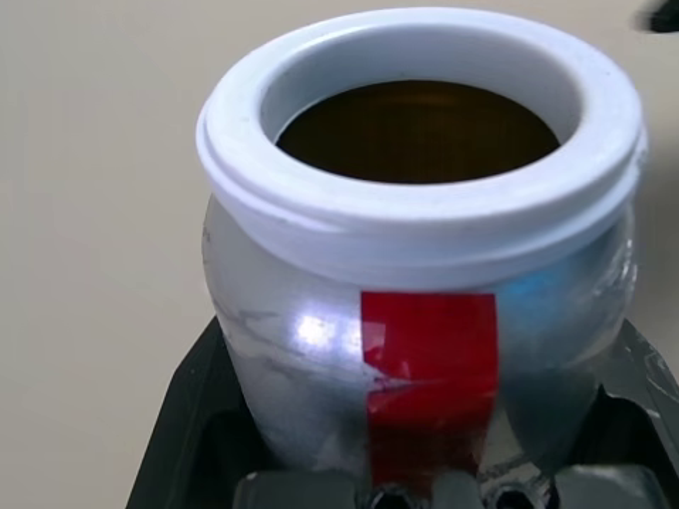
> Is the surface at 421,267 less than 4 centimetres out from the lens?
No
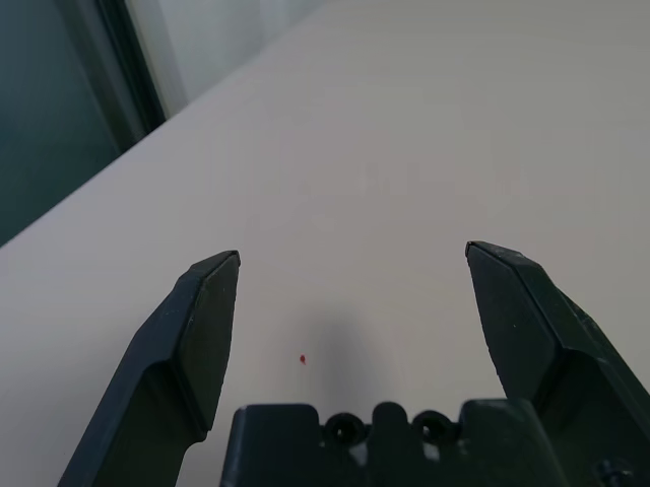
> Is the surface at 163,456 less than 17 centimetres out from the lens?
Yes
